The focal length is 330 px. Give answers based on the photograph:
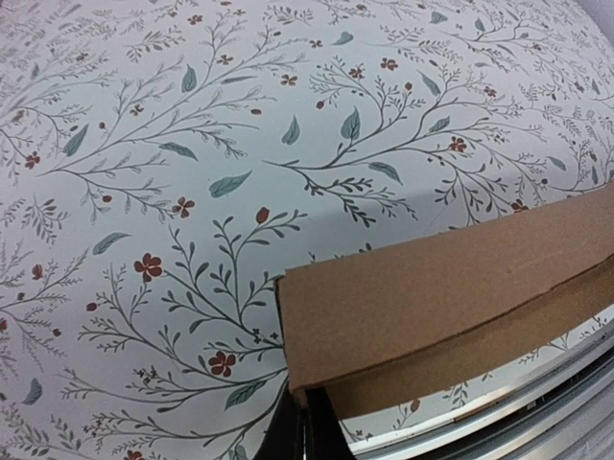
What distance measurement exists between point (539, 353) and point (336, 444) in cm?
21.3

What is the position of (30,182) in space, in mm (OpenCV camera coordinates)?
(-233, -36, 210)

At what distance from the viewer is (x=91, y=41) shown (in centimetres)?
26.6

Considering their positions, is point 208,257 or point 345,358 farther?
point 208,257

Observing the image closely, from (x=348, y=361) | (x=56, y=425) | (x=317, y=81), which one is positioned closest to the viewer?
(x=348, y=361)

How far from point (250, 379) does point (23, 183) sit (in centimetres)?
24.8

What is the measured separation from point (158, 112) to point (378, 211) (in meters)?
0.186

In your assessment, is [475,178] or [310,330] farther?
[475,178]

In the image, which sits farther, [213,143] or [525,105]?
[525,105]

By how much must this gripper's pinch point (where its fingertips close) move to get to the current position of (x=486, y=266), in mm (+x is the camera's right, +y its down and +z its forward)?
(58, -39, 1)

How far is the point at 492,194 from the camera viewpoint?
0.742ft

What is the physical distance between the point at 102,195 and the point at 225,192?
9.6 cm

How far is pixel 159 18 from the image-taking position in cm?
27.8

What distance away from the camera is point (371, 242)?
0.683 feet

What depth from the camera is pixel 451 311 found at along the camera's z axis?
0.079 metres

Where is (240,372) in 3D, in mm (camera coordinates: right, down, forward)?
(-38, 87, 178)

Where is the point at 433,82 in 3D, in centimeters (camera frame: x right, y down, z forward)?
(11.6, -12.8, 26.0)

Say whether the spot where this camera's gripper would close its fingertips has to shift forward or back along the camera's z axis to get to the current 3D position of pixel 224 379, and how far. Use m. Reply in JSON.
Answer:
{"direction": "forward", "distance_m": 0.083}

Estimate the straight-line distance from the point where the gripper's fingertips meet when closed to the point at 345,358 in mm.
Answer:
31

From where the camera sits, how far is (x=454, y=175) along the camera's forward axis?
229mm

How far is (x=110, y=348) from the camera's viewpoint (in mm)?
176

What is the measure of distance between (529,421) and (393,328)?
210 mm

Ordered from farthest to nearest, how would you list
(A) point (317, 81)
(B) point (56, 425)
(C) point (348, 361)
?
(A) point (317, 81)
(B) point (56, 425)
(C) point (348, 361)

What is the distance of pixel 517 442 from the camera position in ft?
0.537

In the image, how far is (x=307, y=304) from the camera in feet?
0.313

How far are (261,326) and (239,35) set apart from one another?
9.96 inches

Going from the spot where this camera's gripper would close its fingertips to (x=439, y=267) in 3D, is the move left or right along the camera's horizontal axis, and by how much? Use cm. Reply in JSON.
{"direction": "right", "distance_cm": 4.3}
